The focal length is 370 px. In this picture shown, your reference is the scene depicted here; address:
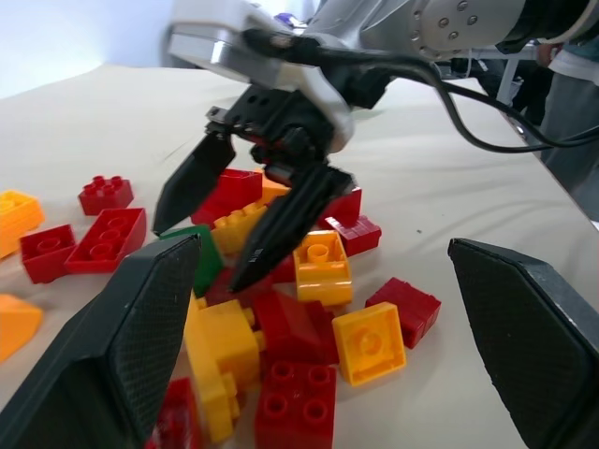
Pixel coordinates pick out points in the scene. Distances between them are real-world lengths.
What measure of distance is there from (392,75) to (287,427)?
182 mm

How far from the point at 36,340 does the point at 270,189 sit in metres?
0.15

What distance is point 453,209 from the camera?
285 mm

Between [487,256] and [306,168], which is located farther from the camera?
[306,168]

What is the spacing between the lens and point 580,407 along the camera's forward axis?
60 millimetres

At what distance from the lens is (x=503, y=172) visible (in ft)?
1.11

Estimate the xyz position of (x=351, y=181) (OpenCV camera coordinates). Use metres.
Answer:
(0.027, -0.023, 0.193)

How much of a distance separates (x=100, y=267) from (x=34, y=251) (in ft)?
0.17

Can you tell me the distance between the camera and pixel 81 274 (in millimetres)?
222

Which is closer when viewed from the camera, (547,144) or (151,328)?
(151,328)

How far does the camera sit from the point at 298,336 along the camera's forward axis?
0.15 metres

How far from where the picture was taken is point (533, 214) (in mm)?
278

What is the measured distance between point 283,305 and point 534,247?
0.18 metres

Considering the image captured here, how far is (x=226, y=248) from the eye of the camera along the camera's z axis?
0.728ft

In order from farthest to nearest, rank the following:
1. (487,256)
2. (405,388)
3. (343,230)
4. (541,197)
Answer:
(541,197)
(343,230)
(405,388)
(487,256)

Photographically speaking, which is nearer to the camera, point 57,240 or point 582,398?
point 582,398

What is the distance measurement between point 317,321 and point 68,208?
238 millimetres

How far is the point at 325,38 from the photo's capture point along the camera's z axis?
18.3cm

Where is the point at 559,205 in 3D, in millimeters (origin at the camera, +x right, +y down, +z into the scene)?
(206, -17, 290)

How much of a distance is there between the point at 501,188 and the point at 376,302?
0.20 metres

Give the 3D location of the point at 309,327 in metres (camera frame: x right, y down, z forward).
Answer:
(0.004, 0.046, 0.167)

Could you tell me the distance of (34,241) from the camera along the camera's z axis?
0.728ft

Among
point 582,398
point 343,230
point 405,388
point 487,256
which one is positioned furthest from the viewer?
point 343,230
